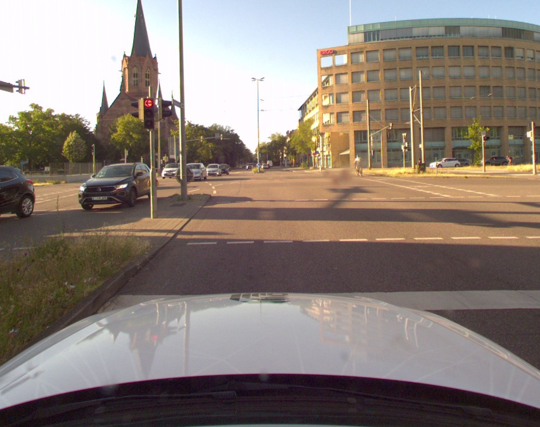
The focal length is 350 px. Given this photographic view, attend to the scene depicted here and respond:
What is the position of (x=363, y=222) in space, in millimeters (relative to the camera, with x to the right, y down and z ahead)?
(2157, 164, 8480)

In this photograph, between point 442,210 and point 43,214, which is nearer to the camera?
point 442,210

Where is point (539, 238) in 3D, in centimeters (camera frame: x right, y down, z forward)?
(485, 40, 678)

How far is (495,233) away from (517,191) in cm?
925

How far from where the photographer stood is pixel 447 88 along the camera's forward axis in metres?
60.2

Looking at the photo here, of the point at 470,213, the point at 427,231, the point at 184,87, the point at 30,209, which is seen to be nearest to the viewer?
the point at 427,231

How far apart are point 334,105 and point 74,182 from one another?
4711 centimetres

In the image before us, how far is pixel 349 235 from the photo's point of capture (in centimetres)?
713

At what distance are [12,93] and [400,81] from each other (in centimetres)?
5807

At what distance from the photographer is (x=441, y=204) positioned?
36.9ft

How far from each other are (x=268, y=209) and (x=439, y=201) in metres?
5.84

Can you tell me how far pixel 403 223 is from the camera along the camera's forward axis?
8.39 meters

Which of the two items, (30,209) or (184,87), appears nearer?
(30,209)

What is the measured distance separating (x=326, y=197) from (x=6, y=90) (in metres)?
19.0

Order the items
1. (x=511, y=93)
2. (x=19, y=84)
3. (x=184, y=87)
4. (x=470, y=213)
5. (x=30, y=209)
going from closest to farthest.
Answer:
(x=470, y=213)
(x=30, y=209)
(x=184, y=87)
(x=19, y=84)
(x=511, y=93)

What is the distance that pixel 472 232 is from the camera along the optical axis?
287 inches

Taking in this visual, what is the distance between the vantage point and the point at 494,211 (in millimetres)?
9815

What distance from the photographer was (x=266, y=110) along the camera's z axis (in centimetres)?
3006

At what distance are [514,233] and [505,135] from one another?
6850 cm

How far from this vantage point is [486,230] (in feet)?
24.5

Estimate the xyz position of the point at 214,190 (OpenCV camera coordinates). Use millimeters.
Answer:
(-2878, -1239, 18261)

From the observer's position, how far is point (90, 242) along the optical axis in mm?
5365

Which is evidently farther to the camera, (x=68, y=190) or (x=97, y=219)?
(x=68, y=190)
